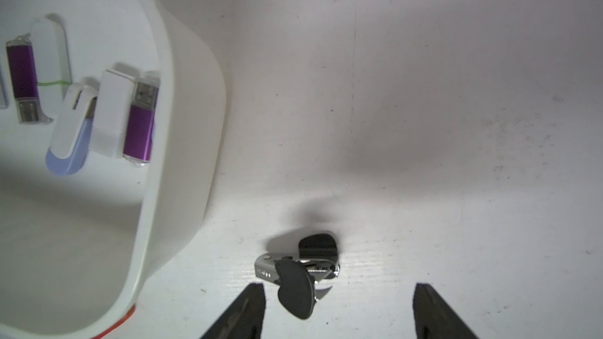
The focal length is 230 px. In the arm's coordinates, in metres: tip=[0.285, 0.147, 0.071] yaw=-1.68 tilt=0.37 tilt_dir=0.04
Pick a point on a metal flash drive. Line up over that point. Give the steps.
Metal flash drive: at (142, 123)
Going straight down, the gripper lands at: (338, 235)
Offset right in the picture ≈ -0.124 m
Offset up in the picture ≈ 0.068 m
Picture right, in the arm's axes = (cos(yaw), sin(yaw)) = (cos(-1.68), sin(-1.68)) = (-0.109, -0.994)
Picture up, in the arm's axes = (-sin(yaw), cos(yaw)) = (0.994, -0.109)
Move = offset right · picture right + offset up · picture up = -0.124 · (-0.109, -0.994) + 0.068 · (0.994, -0.109) = (0.081, 0.116) m
New position = tip + move = (0.285, 0.147) + (0.081, 0.116) = (0.366, 0.263) m
Length of the move = √(0.081² + 0.116²) = 0.141 m
Already lined up (within 0.02 m)? 0.141 ≥ 0.02, so no
